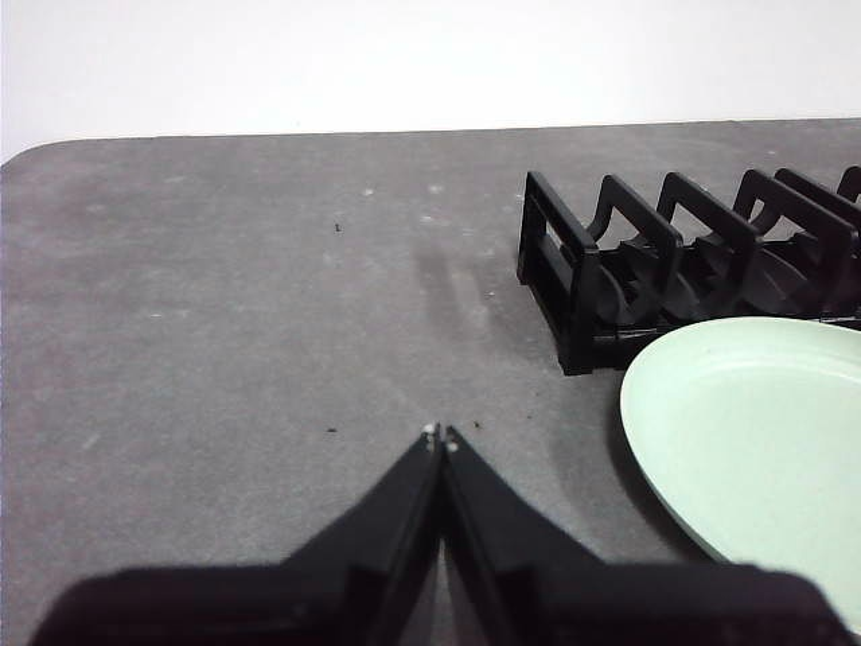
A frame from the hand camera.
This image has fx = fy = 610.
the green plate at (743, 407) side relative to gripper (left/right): right
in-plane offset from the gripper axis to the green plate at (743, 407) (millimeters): right 157, then down 81
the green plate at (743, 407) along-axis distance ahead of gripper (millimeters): 169
